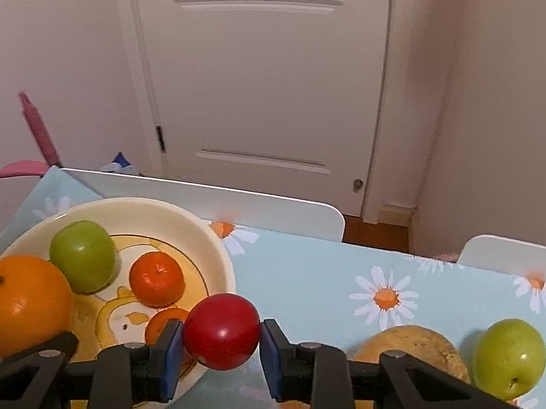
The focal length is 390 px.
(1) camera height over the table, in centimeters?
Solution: 24.2
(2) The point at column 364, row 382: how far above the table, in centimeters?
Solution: 15.0
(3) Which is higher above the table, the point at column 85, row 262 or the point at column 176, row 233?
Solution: point at column 85, row 262
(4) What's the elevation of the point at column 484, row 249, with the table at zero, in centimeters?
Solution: 2.1
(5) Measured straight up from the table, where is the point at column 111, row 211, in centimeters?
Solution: 2.4
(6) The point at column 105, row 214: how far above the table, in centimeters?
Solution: 2.2
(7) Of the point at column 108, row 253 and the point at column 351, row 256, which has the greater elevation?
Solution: point at column 108, row 253
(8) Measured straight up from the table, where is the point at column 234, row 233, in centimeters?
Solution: 0.0
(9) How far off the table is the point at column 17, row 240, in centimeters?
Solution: 3.3
